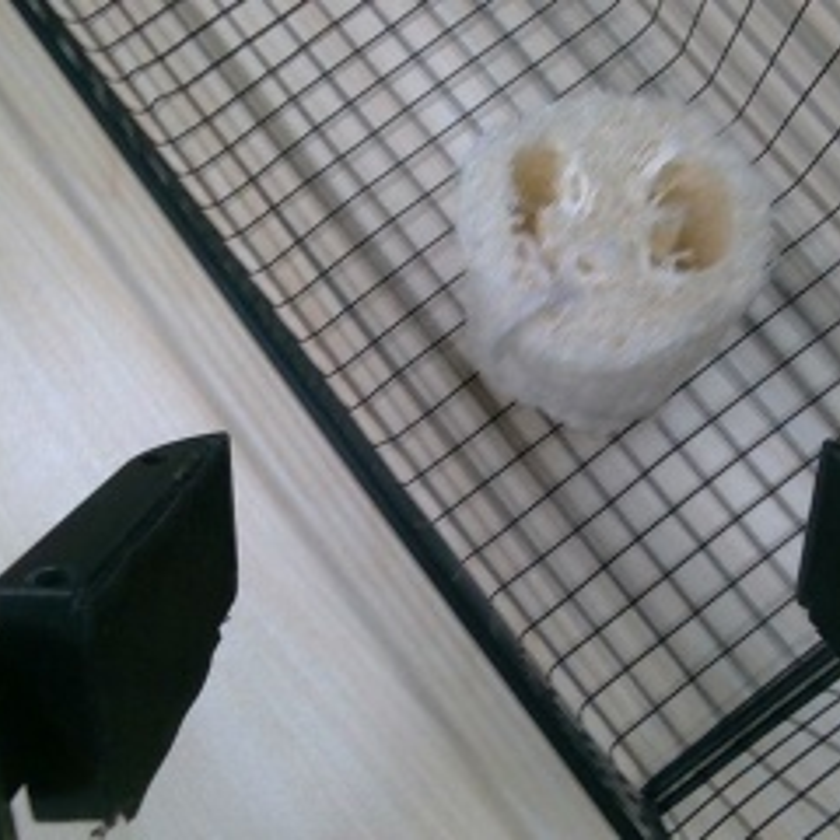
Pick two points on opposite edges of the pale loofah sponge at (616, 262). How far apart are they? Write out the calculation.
Actual span ≈ 5.6 cm
Edge pixels: (470, 262), (768, 262)
Apparent span = 768 − 470 = 298 px
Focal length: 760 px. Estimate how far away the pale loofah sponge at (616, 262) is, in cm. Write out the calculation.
Depth = focal length × actual span / apparent span = 760 × 5.6 / 298 = 14.3 cm
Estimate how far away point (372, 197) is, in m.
0.23
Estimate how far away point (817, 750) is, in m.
0.21
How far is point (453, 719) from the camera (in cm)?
21.1
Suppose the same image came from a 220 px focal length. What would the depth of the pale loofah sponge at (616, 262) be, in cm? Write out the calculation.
Depth = focal length × actual span / apparent span = 220 × 5.6 / 298 = 4.1 cm
